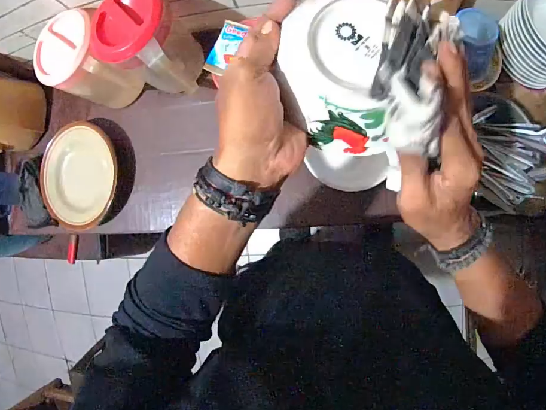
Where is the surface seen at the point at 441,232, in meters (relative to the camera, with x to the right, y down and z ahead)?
(0.149, 0.026, 0.302)

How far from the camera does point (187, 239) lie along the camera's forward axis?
0.30 metres

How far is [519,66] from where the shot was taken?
0.49 metres

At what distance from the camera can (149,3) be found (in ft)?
1.45

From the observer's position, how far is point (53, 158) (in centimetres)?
67.6

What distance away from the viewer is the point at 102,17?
17.85 inches

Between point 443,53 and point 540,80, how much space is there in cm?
42.0

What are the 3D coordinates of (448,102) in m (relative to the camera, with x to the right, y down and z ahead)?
(0.130, -0.077, 0.245)

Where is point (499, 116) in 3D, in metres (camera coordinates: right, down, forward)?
(0.374, -0.148, 0.517)

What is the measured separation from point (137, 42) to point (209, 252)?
34.1 centimetres

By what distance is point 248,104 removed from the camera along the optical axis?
25.2cm

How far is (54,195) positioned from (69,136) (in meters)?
0.13

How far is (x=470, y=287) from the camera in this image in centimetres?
32.8

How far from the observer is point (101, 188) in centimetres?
67.3

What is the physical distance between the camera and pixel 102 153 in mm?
670
